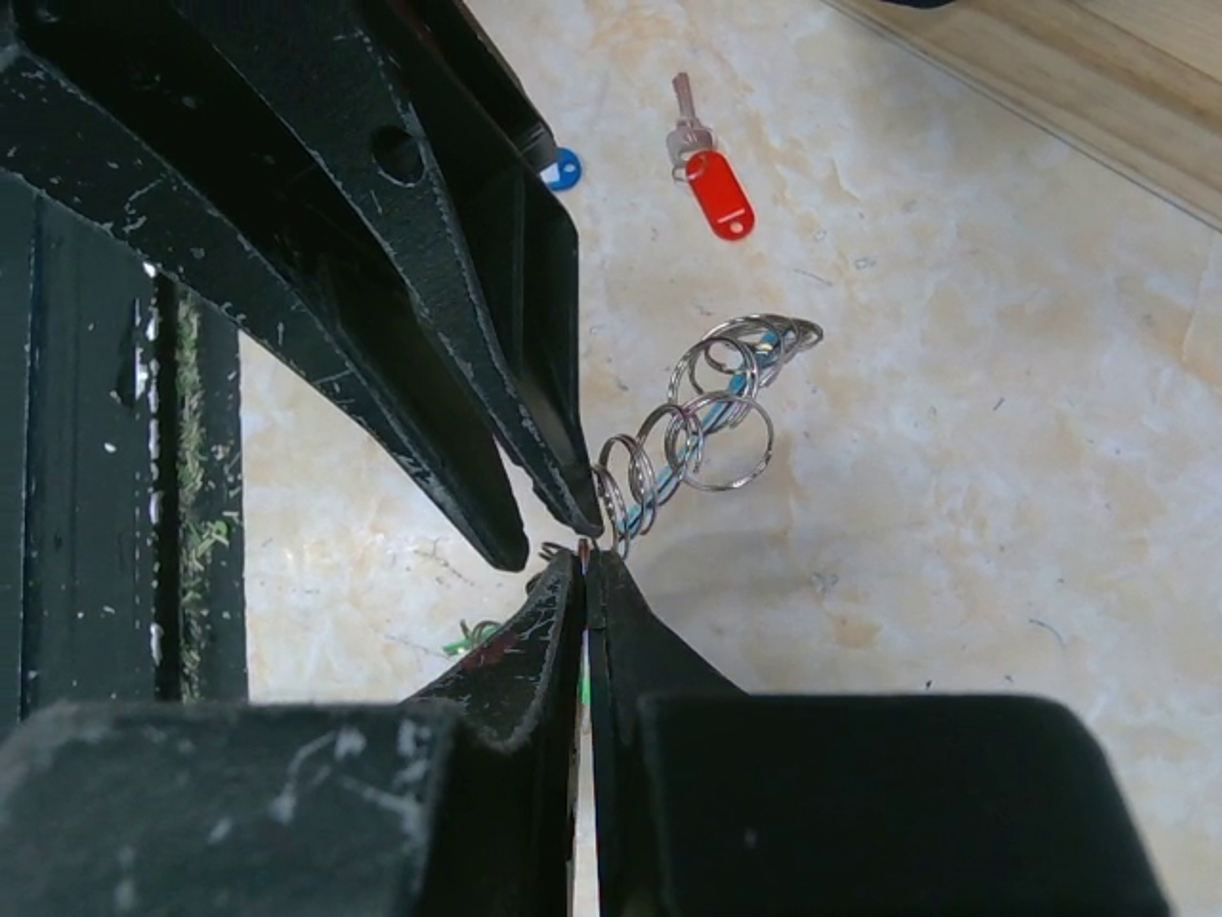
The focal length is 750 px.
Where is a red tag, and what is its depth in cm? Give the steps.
Pixel: (718, 191)
Edges: (699, 154), (741, 237)
Apparent span = √((741 − 699)² + (237 − 154)²) = 93 px
Actual span ≈ 4.8 cm
Depth = focal length × actual span ÷ apparent span = 750 × 4.8 ÷ 93 = 38.7 cm
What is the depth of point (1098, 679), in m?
0.322
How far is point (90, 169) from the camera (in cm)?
11.5
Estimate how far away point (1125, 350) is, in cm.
34.6
